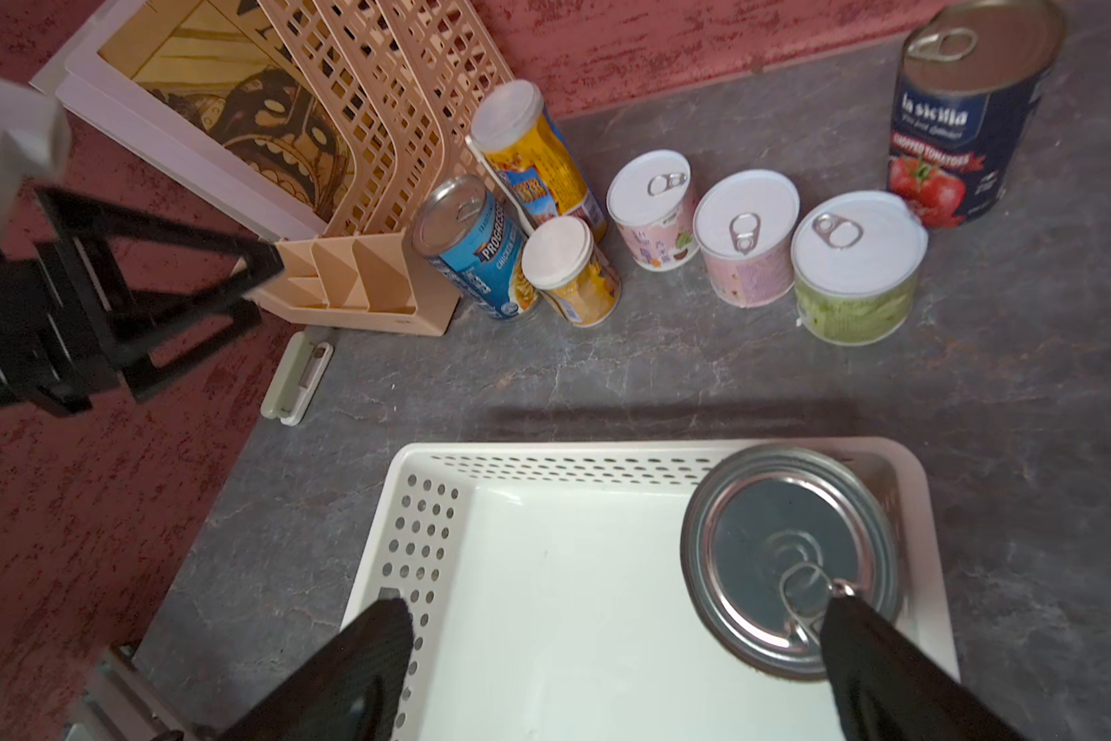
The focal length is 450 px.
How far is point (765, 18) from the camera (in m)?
0.46
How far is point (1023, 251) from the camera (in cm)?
29.7
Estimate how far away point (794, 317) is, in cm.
34.5
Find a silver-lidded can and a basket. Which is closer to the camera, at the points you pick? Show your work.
Silver-lidded can: at (786, 526), depth ~ 19.1 cm
Basket: at (570, 670), depth ~ 30.6 cm
Depths: 19.1 < 30.6
Closer: silver-lidded can
